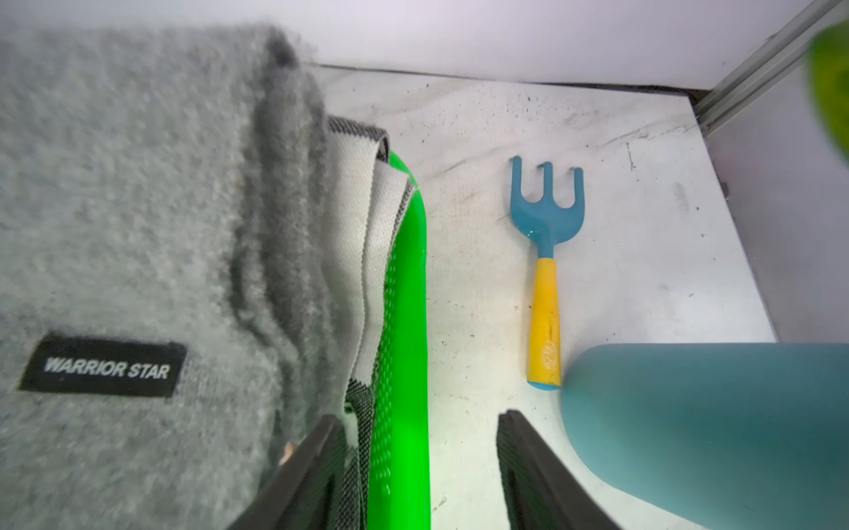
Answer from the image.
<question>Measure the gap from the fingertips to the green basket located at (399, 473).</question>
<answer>6.1 centimeters.</answer>
